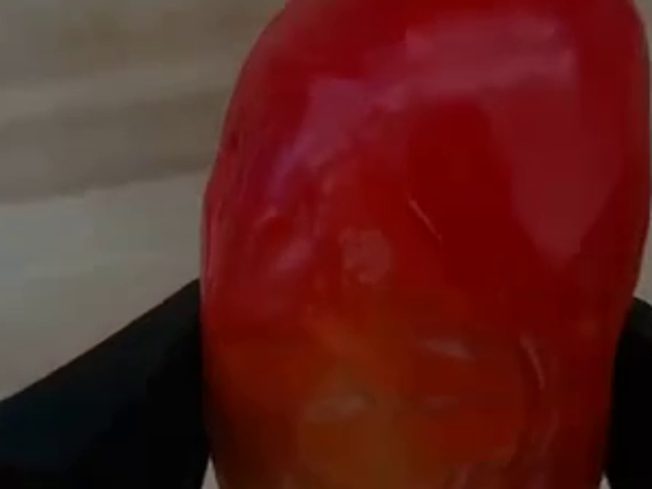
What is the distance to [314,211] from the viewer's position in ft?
0.245

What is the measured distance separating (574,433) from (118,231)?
0.107 meters

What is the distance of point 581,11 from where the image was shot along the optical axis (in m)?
0.073

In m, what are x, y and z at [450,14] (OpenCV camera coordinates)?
(0.013, -0.024, 0.071)

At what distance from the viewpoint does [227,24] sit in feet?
0.466

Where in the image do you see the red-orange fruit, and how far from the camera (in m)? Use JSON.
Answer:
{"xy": [427, 235], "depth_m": 0.073}

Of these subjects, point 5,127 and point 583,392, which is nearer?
point 583,392

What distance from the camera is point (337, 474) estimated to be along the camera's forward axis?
8.0 centimetres

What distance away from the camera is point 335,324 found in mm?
76

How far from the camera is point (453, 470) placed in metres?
0.078

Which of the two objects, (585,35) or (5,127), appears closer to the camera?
(585,35)

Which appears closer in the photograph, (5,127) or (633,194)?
(633,194)

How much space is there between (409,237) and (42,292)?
11.2 cm

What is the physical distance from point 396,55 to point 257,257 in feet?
0.087

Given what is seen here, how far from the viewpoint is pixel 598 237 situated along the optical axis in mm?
76

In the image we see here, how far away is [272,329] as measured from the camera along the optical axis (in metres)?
0.078

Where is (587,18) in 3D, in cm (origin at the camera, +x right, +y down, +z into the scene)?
(2.8, -2.4, 7.3)

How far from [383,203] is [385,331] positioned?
0.045 feet
